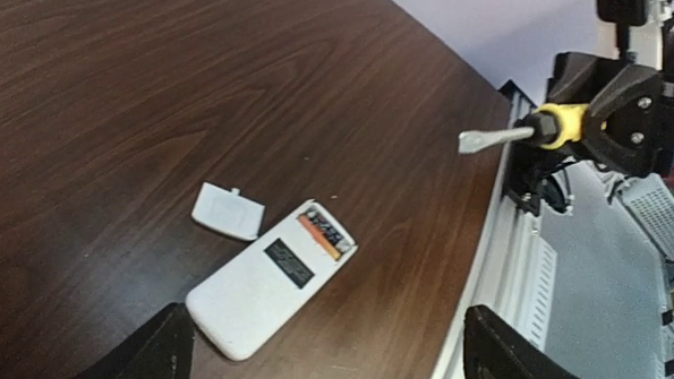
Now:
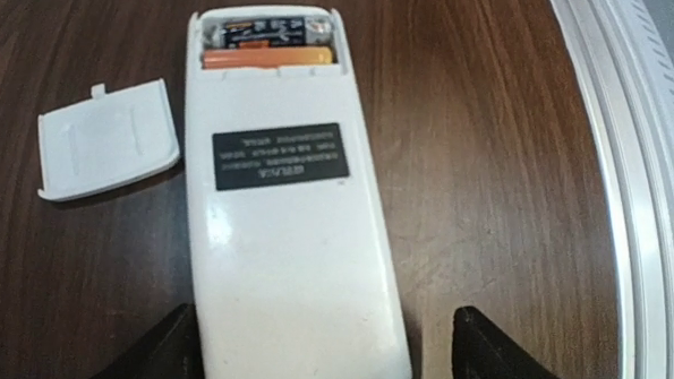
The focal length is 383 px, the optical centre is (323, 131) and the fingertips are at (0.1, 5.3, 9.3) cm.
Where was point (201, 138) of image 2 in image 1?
[272, 236]
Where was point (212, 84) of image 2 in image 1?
[293, 225]
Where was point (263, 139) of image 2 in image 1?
[290, 255]
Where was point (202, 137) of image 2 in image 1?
[273, 236]
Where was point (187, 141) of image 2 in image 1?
[265, 235]
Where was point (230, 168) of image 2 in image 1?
[273, 250]
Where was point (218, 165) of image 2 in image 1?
[270, 246]
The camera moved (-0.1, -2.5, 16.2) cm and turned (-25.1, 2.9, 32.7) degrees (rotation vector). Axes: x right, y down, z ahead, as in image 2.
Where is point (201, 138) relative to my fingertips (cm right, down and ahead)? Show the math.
Match in image 1: (272, 236)
Lens distortion: small
With the camera's turn undone = (272, 236) rotated by (25.1, -2.9, -32.7) degrees = (272, 90)
Parallax in x = 272 - 201 = 71 px
Pixels from centre = 272 - 323 = -51 px
Depth = (focal length * move right - pixels from centre * move ahead) / parallax = (383 * (-0.1) - (-51) * 16.2) / 71 = (-38.3 - (-826.2)) / 71 = 787.9 / 71 = 11.1 cm
Right of the camera ~ -3.7 cm
Down from the camera ~ 0.2 cm
From the fingertips = (right, down, depth) - fingertips = (-3.7, 0.2, 11.1) - (0.1, 5.3, 9.3) = (-3.8, -5.1, 1.8) cm
Between the fingers? no
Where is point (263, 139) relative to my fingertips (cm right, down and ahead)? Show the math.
Match in image 1: (290, 255)
Lens distortion: too large to triangulate
Depth ~ 10.5 cm
Right of the camera = (x - centre x) * depth / focal length = (263 - 323) * 10.5 / 383 = -1.6 cm
Down from the camera = (y - centre y) * depth / focal length = (139 - 131) * 10.5 / 383 = 0.2 cm
From the fingertips = (right, down, depth) - fingertips = (-1.6, 0.2, 10.5) - (0.1, 5.3, 9.3) = (-1.7, -5.1, 1.2) cm
Between the fingers? no
